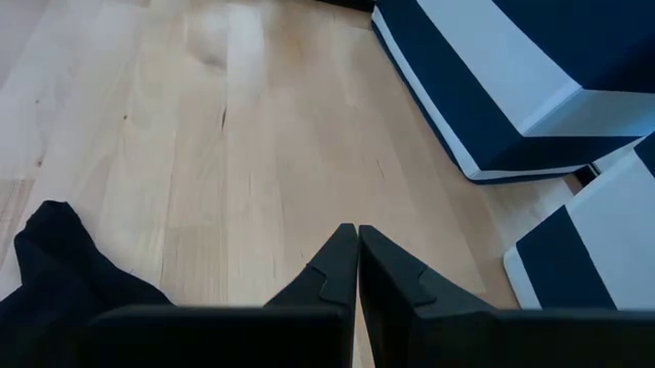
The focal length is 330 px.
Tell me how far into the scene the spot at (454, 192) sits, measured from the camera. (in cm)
Roughly 37.7 cm.
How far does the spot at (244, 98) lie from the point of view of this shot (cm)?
Roughly 36.3 cm.
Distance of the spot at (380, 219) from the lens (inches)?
12.7 in.
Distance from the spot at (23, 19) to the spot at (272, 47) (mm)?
Roughly 260 mm.
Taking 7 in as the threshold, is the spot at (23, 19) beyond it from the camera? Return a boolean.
true
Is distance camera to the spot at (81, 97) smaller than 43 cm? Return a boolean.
true
